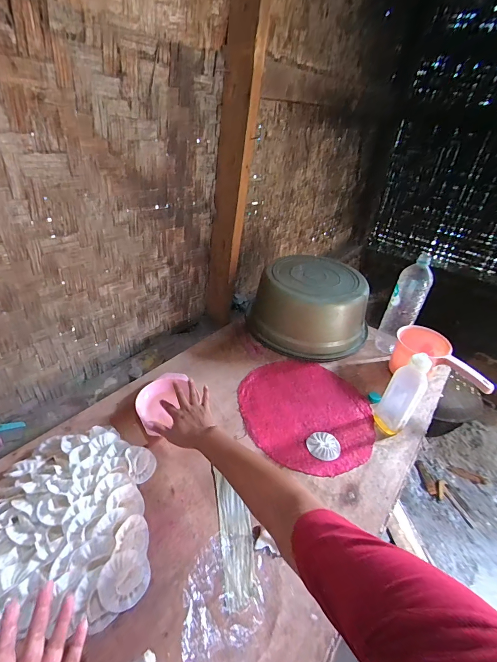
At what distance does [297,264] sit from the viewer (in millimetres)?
1033

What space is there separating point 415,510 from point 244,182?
168.6cm

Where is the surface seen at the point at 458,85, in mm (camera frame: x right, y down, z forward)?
(1019, -1190, 1551)

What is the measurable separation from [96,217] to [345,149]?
4.181 feet

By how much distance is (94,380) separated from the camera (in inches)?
37.81

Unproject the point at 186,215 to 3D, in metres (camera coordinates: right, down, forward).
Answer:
(-0.186, -0.348, 0.962)

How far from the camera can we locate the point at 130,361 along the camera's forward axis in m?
1.00

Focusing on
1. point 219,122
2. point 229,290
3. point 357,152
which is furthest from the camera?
point 357,152

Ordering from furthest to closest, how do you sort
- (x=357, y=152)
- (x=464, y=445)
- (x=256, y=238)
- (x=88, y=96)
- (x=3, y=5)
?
(x=464, y=445) → (x=357, y=152) → (x=256, y=238) → (x=88, y=96) → (x=3, y=5)

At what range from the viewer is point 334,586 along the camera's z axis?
1.047 feet

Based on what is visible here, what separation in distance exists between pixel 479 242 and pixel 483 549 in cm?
154.0

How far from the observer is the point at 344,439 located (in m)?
0.75

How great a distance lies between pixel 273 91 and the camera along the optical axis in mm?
975

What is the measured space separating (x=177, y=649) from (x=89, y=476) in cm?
29.9

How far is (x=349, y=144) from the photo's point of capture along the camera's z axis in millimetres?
1530

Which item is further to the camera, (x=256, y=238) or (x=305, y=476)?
(x=256, y=238)

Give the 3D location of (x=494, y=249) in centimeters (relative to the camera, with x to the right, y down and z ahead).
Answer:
(134.6, -44.5, 174.7)

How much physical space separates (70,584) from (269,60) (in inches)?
49.99

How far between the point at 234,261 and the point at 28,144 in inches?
24.00

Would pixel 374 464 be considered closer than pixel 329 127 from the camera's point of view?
Yes

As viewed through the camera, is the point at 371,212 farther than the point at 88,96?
Yes

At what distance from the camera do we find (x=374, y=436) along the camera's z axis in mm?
764

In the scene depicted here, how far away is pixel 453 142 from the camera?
1661 mm
